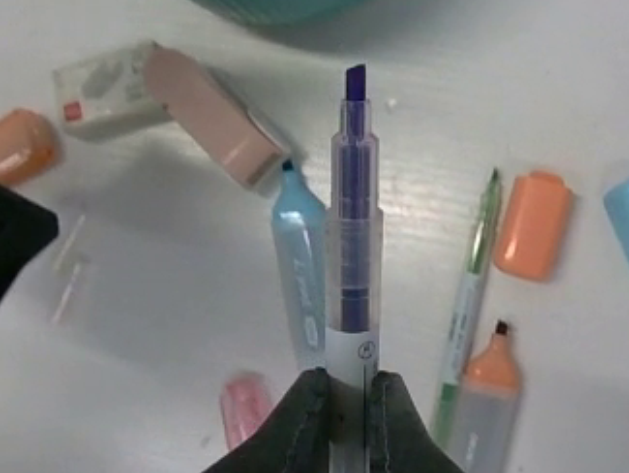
For the orange cap near column 539, row 212, is its width over 4 cm? Return a boolean. -> false
How long would the orange cap near column 539, row 212 be if I held it up to a ruler? (Unit: centimeters) No need to be exact. -> 4
How far from the orange cap near column 539, row 212 is the pen near column 465, row 318? (Unit: centimeters) No need to be exact. -> 6
